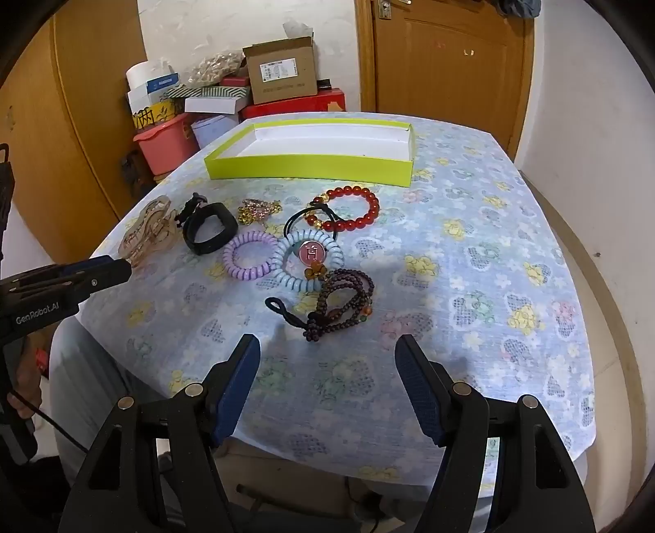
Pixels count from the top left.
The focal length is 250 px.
In terms of distance from the camera, does pixel (152, 150) exceed pixel (308, 436)?
yep
Give me the depth of pixel (503, 247).
19 cm
Work out how far pixel (327, 390) is from the camera's viewpoint.
13 cm
Please determine how far apart pixel (327, 390) and pixel (471, 273) are.
14 cm
Of pixel (471, 273) and pixel (411, 366), which lies nearer to the camera?
pixel (411, 366)
Depth reading at pixel (269, 418)?
12 cm
